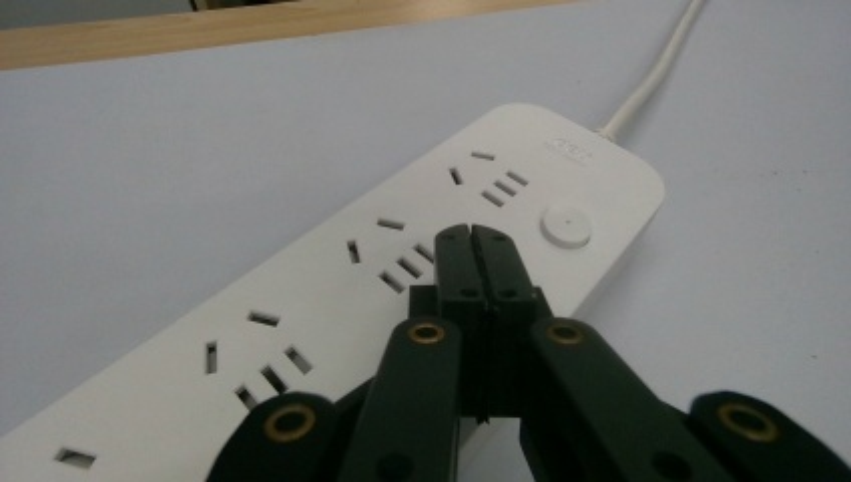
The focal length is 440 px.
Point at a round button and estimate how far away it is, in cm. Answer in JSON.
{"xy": [562, 225], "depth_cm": 12.4}
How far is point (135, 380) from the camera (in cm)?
9.3
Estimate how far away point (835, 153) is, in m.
0.202
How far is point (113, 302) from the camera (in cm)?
13.8
